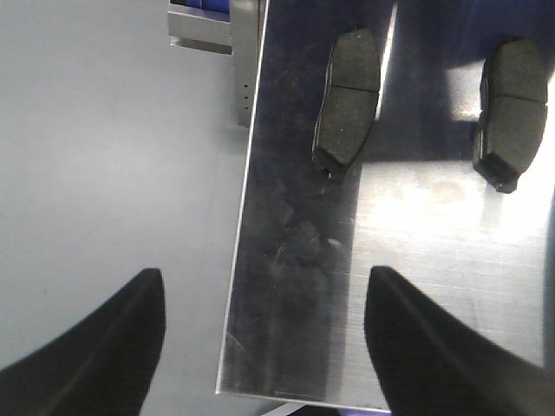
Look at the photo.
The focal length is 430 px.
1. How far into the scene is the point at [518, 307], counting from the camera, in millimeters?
249
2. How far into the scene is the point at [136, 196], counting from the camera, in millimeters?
1099
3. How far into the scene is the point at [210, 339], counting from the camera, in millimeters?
980
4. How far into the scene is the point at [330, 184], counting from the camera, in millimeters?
265
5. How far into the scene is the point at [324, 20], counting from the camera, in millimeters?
300
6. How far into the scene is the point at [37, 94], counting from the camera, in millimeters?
1186
